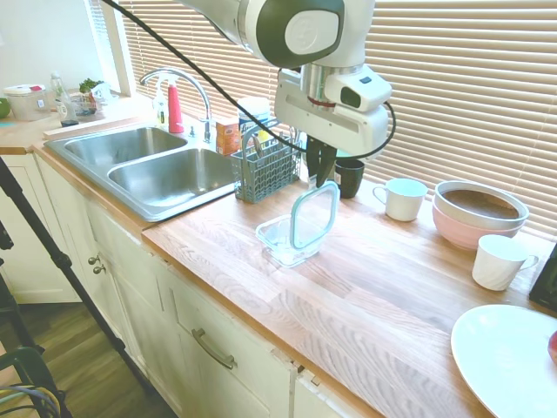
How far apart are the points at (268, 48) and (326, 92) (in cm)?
11.7
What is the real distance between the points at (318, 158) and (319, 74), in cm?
15.8
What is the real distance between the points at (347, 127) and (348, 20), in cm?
13.9
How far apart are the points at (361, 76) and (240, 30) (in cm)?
16.8
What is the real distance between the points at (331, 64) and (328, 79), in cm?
1.9
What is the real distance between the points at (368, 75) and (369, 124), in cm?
6.8
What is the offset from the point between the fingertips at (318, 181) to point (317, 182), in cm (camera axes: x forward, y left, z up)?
-1.2, 0.5, -0.3
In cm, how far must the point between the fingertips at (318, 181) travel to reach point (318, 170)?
3.4
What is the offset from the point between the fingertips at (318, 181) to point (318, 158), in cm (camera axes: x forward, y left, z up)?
-3.7, 0.4, 3.7
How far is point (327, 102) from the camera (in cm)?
48.7
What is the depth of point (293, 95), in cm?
54.1
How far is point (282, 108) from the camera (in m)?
0.569
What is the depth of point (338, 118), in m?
0.501
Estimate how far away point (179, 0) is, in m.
0.408
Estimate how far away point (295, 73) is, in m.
0.533
